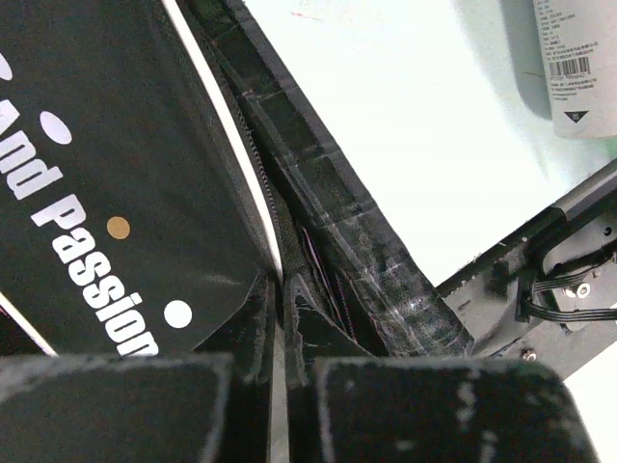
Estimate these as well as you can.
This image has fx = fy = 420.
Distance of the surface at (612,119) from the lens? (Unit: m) I'd estimate 0.203 m.
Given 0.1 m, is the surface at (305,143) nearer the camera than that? no
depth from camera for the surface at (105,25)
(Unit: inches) Close to 6.2 in.
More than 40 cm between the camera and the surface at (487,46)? no
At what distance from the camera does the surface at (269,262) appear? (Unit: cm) I'd estimate 13.7 cm.
